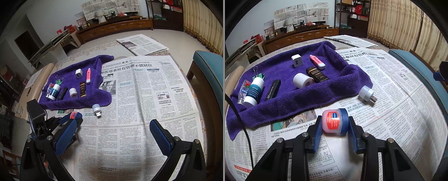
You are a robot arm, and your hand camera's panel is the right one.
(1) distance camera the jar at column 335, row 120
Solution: 0.106 metres.
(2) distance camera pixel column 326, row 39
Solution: 0.407 metres.
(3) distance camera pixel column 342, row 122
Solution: 0.105 metres.
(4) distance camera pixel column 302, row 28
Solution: 1.302 metres.
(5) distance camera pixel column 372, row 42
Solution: 1.870 metres.
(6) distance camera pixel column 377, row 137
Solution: 0.110 metres.
